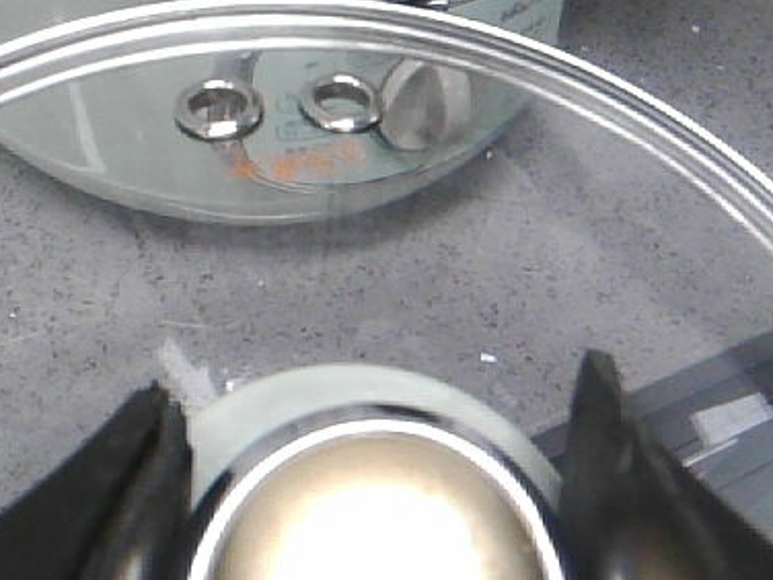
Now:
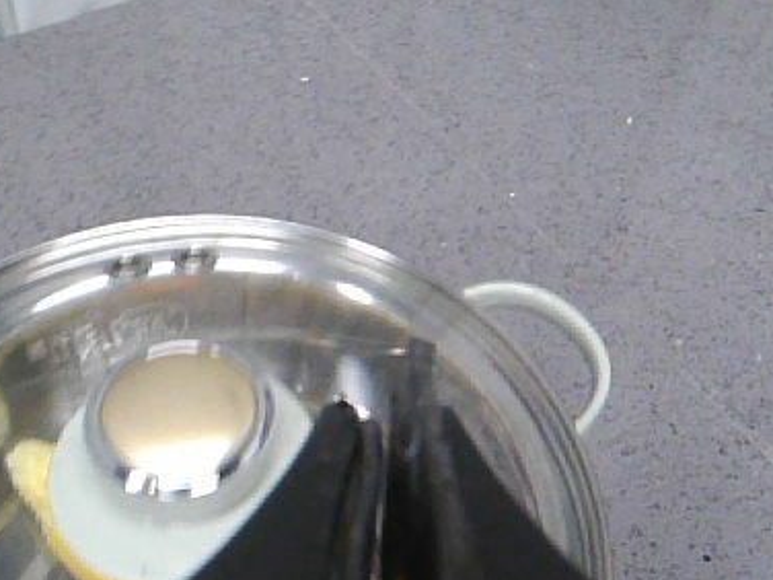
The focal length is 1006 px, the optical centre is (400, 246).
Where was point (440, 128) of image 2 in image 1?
out of view
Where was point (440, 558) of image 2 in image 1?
on the gripper
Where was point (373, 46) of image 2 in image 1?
out of view
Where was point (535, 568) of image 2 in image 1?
on the gripper
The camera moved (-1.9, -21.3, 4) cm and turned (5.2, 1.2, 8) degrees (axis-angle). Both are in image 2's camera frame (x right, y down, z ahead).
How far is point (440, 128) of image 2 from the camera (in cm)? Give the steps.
Match in image 1: out of view, so can't triangulate
Depth by eye ≈ 62.4 cm
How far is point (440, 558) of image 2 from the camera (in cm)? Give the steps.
Match in image 1: it moves with the camera, so can't triangulate
Depth by eye ≈ 8.4 cm
